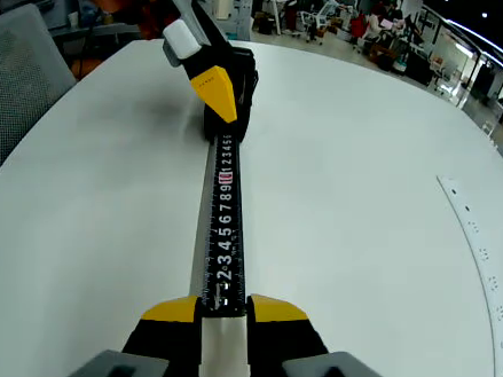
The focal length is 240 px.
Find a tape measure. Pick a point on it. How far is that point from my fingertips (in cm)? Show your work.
Where the fingertips would meet: pixel (235, 294), depth ≈ 12.5 cm
Tape measure: pixel (225, 293), depth ≈ 12.1 cm
Forward = object depth - fingertip depth = 12.1 - 12.5 = -0.4 cm
Right of the fingertips ≈ -0.6 cm
Down from the fingertips ≈ -0.3 cm
Straight-line distance = √(forward² + right² + down²) = √((-0.4)² + (-0.6)² + (-0.3)²) = 0.8 cm
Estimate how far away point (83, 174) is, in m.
0.20
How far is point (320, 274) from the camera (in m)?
0.16
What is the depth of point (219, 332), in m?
0.13
